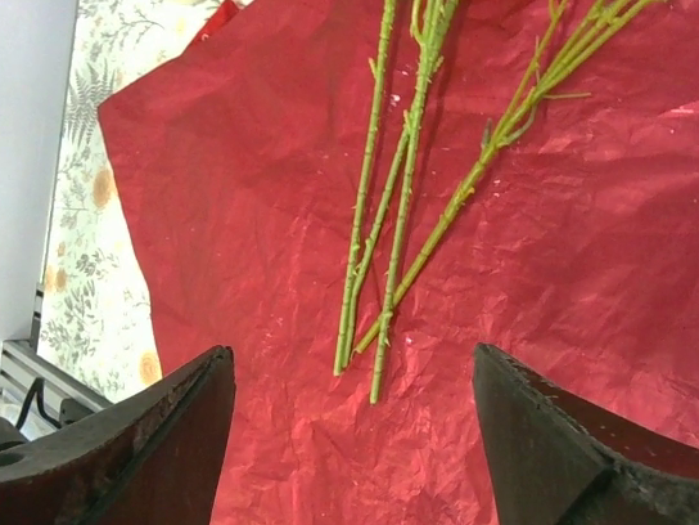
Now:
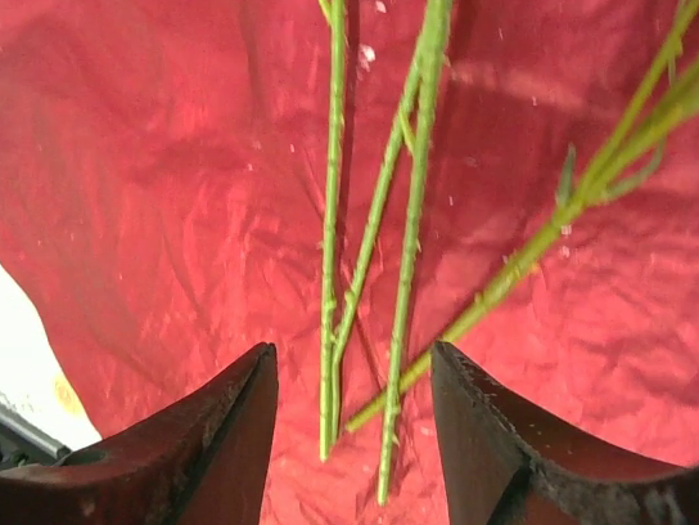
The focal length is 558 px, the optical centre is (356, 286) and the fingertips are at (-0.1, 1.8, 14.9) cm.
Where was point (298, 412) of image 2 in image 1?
[323, 345]
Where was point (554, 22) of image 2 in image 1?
[490, 69]
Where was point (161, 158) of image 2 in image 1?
[264, 170]
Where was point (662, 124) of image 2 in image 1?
[528, 99]
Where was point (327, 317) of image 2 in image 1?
[352, 256]
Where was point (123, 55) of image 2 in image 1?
[254, 112]
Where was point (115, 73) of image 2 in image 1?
[247, 122]
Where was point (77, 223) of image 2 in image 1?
[198, 219]
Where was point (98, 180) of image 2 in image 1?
[220, 188]
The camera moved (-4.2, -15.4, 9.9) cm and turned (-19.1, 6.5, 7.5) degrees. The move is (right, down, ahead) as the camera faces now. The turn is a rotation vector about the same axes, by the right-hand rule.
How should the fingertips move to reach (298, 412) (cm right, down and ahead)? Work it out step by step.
In image 1: (323, 345)
Lens distortion: small
Corrected for the turn = (323, 345) rotated by (19.1, -6.5, -7.5) degrees = (253, 165)
Parallax in y = 165 - 412 = -247 px
Pixels from centre = 165 - 286 = -121 px
Depth = (focal length * move down - pixels from centre * move ahead) / parallax = (558 * (-15.4) - (-121) * 9.9) / (-247) = (-8593.2 - (-1197.9)) / (-247) = -7395.3 / (-247) = 29.9 cm
Right of the camera = (x - centre x) * depth / focal length = (298 - 356) * 29.9 / 558 = -3.1 cm
Down from the camera = (y - centre y) * depth / focal length = (412 - 286) * 29.9 / 558 = 6.8 cm
Offset = (right, down, depth) - fingertips = (-3.1, 6.8, 29.9) - (-0.1, 1.8, 14.9) = (-3.0, 5.0, 15.0) cm
Between the fingers? no
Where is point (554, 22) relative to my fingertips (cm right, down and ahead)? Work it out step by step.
In image 1: (490, 69)
Lens distortion: small
Corrected for the turn = (490, 69) rotated by (19.1, -6.5, -7.5) degrees = (397, -196)
Parallax in y = -196 - 22 = -218 px
Pixels from centre = -196 - 286 = -482 px
Depth = (focal length * move down - pixels from centre * move ahead) / parallax = (558 * (-15.4) - (-482) * 9.9) / (-218) = (-8593.2 - (-4771.8)) / (-218) = -3821.4 / (-218) = 17.5 cm
Right of the camera ~ 6.3 cm
Down from the camera ~ -8.4 cm
Offset = (right, down, depth) - fingertips = (6.3, -8.4, 17.5) - (-0.1, 1.8, 14.9) = (6.4, -10.2, 2.6) cm
Between the fingers? no
